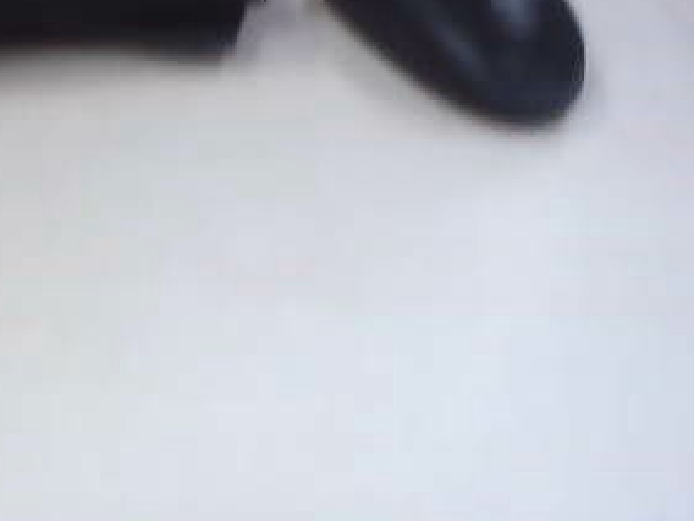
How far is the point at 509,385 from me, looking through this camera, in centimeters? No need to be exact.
Roughly 29 cm.
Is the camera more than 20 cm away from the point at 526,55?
Yes.
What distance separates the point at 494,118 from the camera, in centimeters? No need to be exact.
Estimated at 37 cm.
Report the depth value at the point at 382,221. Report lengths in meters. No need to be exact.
0.33 m, roughly.
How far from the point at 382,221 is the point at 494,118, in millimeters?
That's roughly 67 mm.
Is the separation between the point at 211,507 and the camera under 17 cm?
No.
